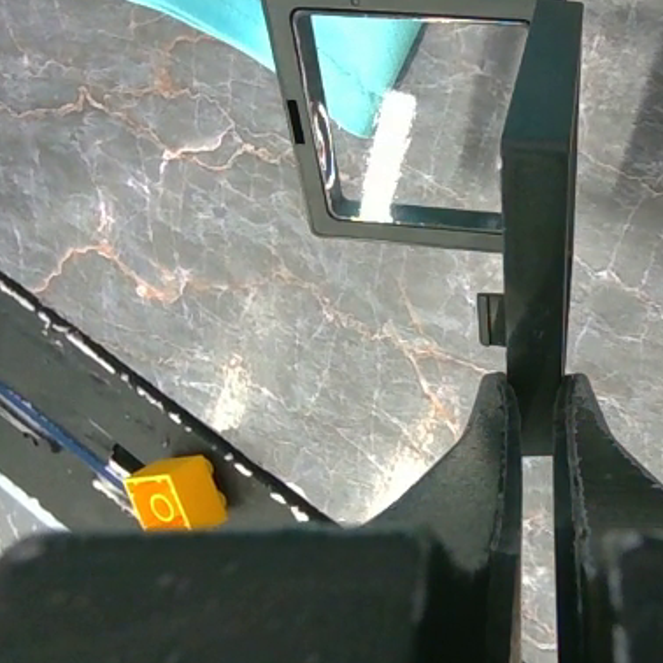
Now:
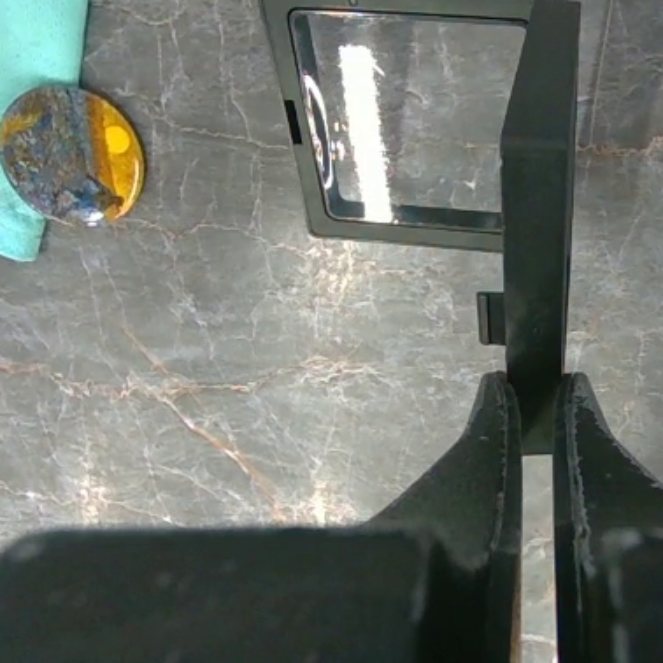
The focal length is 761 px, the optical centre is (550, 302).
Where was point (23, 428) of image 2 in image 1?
[279, 333]
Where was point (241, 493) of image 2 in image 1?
hidden
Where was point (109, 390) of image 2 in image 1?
[364, 329]
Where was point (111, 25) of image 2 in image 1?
hidden
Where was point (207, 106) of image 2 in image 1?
hidden
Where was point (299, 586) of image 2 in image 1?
on the gripper
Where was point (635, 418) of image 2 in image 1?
out of view
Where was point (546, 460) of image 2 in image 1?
on the gripper
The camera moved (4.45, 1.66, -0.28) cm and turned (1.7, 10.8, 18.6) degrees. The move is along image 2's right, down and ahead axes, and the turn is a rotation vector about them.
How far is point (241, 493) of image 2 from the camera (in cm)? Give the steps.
Match in image 1: hidden, so can't triangulate
Depth ~ 27.6 cm
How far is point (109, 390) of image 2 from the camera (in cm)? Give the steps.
Match in image 1: (364, 329)
Lens distortion: small
With the camera's turn undone = (364, 329) rotated by (-1.7, -10.8, -18.6) degrees = (229, 440)
Parallax in x = 229 - 109 = 120 px
Pixels from centre = 229 - 550 = -321 px
Depth = (focal length * move right - pixels from centre * move ahead) / parallax = (761 * 4.45 - (-321) * (-0.28)) / 120 = (3386.45 - 89.88) / 120 = 3296.57 / 120 = 27.5 cm
